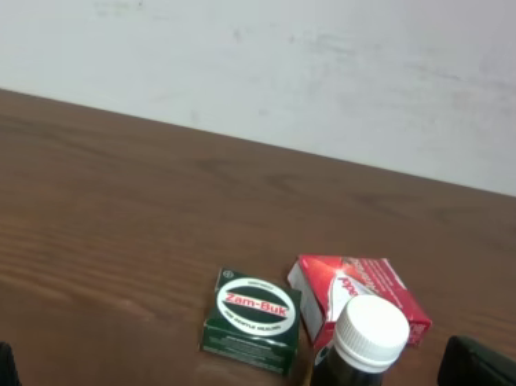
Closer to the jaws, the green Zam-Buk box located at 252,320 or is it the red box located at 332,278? The green Zam-Buk box is the closer one.
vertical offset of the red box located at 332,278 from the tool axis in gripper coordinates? The up/down move of the end effector in its own frame that lines it up with the red box located at 332,278 is 124 mm down.
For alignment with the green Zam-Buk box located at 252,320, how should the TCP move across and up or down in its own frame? Move the gripper 23 mm right and 127 mm down.
